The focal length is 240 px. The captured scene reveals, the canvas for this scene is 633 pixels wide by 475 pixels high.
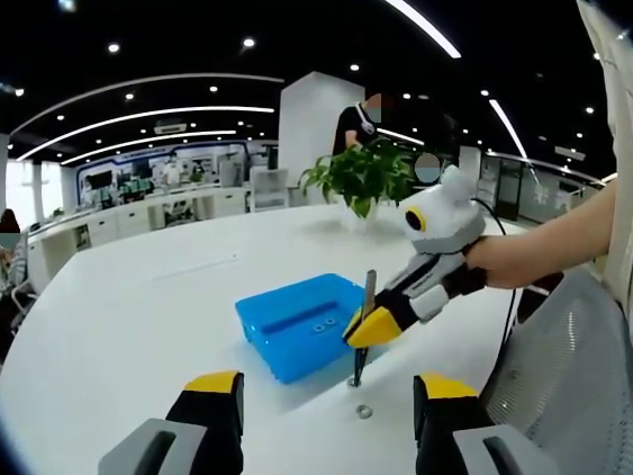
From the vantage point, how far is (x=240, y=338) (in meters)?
0.294

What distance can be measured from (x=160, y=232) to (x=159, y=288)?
0.589 m

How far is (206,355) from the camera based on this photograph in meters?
0.256

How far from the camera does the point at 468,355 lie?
24.1 cm

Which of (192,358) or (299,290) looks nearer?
(192,358)

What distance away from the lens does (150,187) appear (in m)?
4.147

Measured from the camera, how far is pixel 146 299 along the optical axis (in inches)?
14.58

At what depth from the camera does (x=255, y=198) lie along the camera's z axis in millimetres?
2831

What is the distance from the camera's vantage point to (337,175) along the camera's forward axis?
0.766m

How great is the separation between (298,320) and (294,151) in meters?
3.369

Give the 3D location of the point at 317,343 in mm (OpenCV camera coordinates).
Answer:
(0, 110, 230)

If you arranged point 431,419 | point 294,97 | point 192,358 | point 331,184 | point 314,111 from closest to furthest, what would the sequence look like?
point 431,419 < point 192,358 < point 331,184 < point 314,111 < point 294,97

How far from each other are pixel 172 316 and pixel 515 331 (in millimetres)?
573

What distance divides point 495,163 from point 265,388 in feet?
19.125

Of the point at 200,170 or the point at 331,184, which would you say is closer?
the point at 331,184

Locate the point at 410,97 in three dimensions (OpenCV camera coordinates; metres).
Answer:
(1.600, -2.528, 3.429)

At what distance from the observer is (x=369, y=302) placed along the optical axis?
0.690 ft

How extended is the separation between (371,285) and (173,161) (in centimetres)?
567.2

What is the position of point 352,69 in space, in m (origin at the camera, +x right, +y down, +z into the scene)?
(0.465, -2.452, 2.773)

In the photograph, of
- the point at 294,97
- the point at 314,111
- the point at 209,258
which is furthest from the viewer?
the point at 294,97

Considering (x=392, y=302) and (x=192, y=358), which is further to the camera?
(x=192, y=358)

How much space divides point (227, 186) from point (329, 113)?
5.811ft

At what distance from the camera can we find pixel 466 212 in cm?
19.0
